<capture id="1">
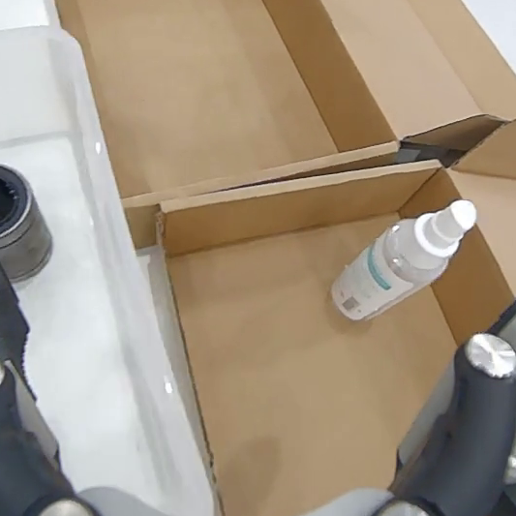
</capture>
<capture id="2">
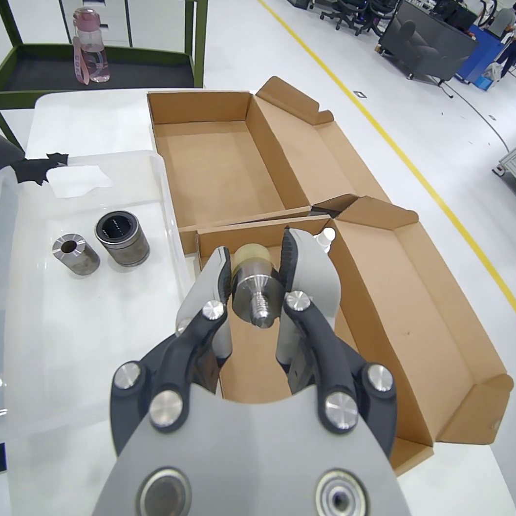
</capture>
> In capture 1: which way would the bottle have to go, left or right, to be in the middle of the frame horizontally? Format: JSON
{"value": "left"}
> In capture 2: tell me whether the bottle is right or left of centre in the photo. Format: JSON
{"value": "left"}
